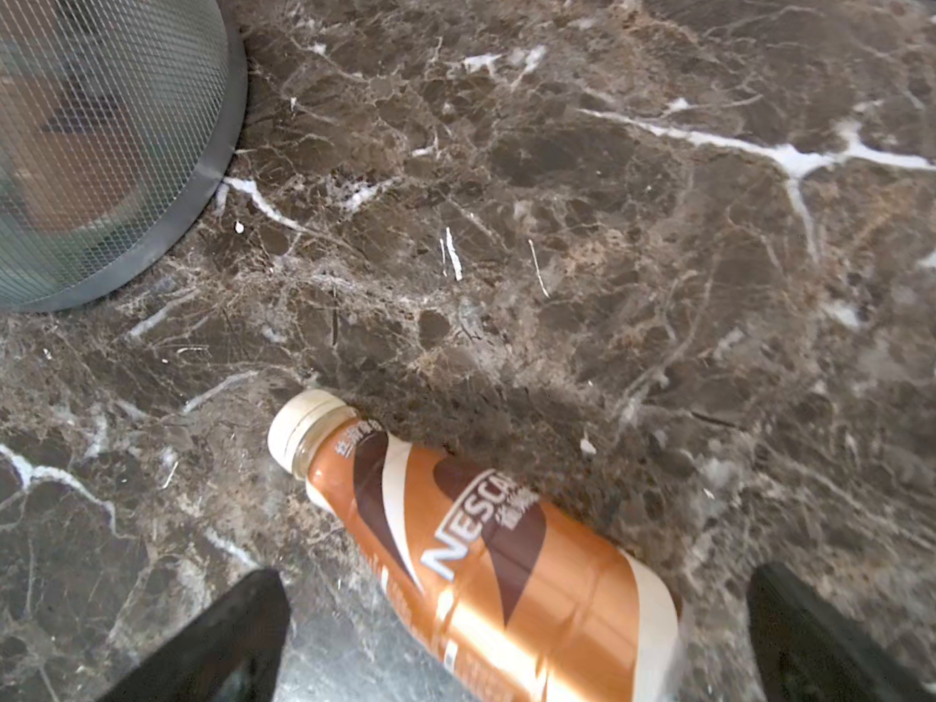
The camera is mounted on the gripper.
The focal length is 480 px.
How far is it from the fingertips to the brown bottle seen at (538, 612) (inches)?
2.0 in.
